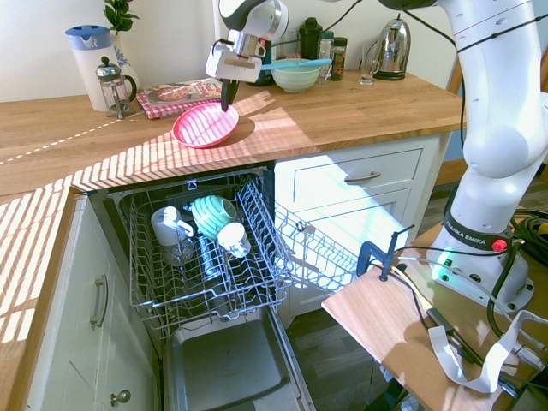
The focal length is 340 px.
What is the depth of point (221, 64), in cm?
90.0
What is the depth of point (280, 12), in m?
0.82
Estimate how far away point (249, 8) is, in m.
0.74
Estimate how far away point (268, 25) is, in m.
0.82
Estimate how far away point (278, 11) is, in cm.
81.5
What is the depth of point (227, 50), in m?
0.89
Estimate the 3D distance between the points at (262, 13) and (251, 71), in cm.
22.8
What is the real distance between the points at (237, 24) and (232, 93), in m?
0.24
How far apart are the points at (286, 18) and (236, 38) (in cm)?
14.5
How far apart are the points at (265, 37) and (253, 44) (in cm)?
7.7
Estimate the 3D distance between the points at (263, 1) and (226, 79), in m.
0.28
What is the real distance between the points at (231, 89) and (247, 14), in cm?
25.4
